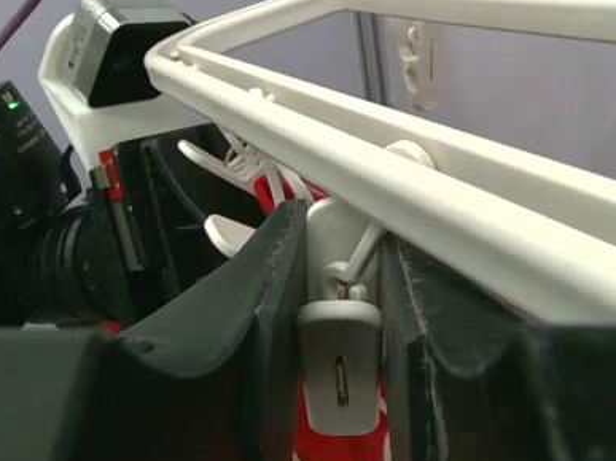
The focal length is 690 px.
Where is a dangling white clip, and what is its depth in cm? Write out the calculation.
Position in the image: (339, 318)
Edges: (336, 434), (342, 202)
Span in the image = sqrt((342 - 336)^2 + (434 - 202)^2) = 232 px
Actual span ≈ 4.2 cm
Depth = focal length * actual span / span in the image = 690 * 4.2 / 232 = 12.5 cm
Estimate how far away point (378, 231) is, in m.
0.128
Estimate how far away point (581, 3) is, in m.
0.176
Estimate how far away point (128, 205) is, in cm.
26.3
